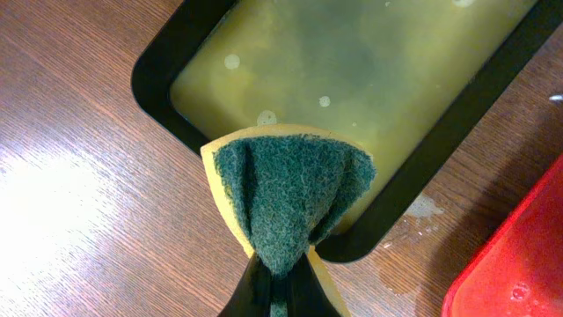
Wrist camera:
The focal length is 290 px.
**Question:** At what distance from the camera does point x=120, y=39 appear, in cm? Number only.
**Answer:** 22.4

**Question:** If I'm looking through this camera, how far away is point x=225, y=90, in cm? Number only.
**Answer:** 21.4

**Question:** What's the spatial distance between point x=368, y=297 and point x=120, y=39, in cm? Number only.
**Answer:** 27.5

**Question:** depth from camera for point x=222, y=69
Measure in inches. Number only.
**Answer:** 8.4

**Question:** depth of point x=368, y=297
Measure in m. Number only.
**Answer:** 0.210

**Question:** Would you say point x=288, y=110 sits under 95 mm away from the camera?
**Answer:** no

